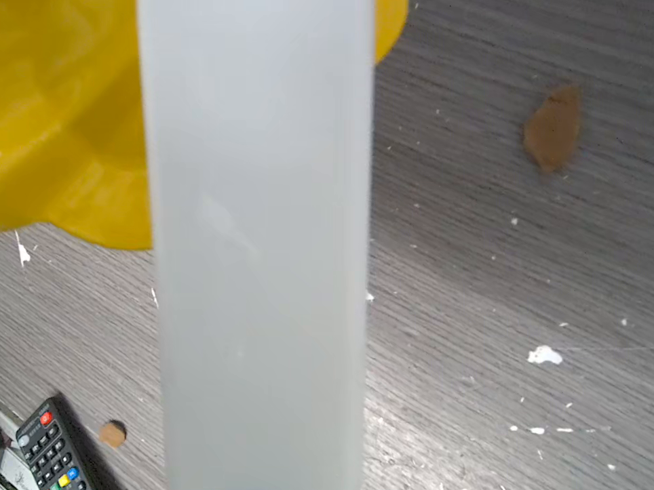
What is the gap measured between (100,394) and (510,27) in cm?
25.6

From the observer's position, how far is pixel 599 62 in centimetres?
17.7

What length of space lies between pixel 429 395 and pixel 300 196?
15.1cm

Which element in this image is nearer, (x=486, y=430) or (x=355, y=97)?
(x=355, y=97)

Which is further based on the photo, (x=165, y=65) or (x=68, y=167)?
(x=68, y=167)

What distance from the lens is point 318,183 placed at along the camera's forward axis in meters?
0.067

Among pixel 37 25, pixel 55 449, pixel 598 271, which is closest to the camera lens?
pixel 37 25

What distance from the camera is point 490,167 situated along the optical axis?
187 millimetres

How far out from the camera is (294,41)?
6.6 centimetres

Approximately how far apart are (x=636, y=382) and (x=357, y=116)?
16.3 centimetres

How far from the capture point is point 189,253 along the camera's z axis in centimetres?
6.6

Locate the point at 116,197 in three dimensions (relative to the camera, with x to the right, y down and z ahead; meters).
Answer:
(-0.045, -0.009, 0.094)

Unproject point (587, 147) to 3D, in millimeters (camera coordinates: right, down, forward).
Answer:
(88, -29, 178)

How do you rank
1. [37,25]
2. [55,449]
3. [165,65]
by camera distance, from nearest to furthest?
[165,65] < [37,25] < [55,449]

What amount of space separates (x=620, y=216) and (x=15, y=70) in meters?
0.185

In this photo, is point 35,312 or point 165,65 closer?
point 165,65

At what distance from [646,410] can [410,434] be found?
8.3 centimetres

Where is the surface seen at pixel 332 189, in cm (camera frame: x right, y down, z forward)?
(0.0, -0.7, 6.7)

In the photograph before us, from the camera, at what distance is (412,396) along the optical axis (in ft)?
0.643

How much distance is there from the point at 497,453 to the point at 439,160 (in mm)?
112

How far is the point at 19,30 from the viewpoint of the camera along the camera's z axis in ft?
0.282

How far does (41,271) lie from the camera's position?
0.255 meters

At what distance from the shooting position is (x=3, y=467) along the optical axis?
0.267 m
